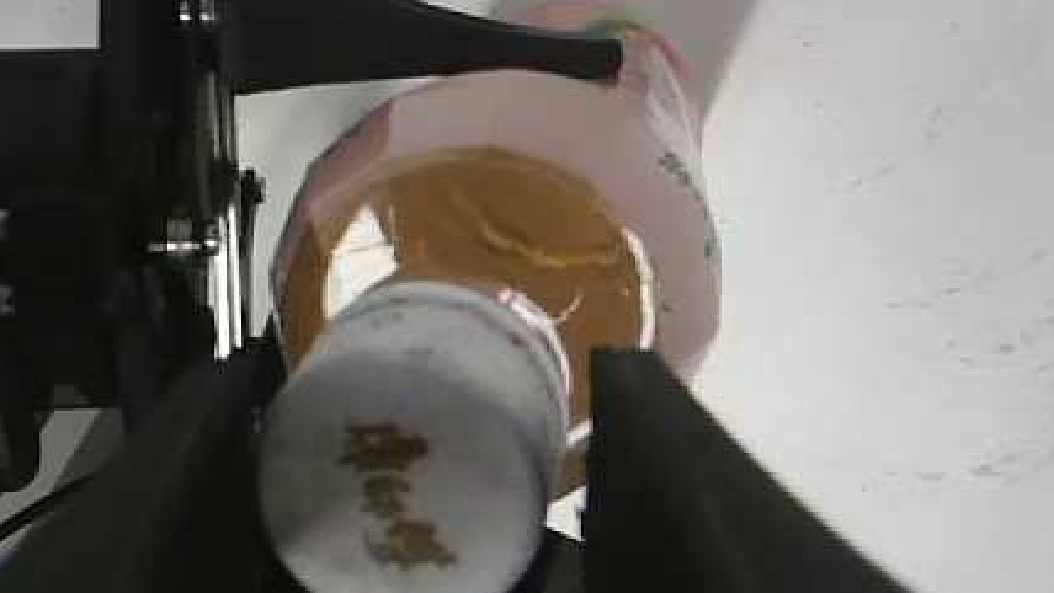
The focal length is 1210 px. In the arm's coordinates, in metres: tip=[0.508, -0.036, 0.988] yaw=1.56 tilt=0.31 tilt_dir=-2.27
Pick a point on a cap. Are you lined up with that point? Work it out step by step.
Cap: at (407, 471)
Where the gripper would land: (423, 444)
Offset right in the picture ~ 0.001 m
Offset up in the picture ~ 0.002 m
Picture right, in the arm's axes = (cos(yaw), sin(yaw)) = (cos(1.56), sin(1.56)) = (0.011, 1.000)
Picture up, in the arm's axes = (-sin(yaw), cos(yaw)) = (-1.000, 0.011)
Move = offset right * picture right + offset up * picture up = 0.001 * (0.011, 1.000) + 0.002 * (-1.000, 0.011) = (-0.002, 0.001) m
Goal = tip + move = (0.508, -0.036) + (-0.002, 0.001) = (0.506, -0.035) m
Distance to move = sqrt((-0.002)**2 + 0.001**2) = 0.002 m
Lined up (within 0.02 m)? 0.002 < 0.02, so yes
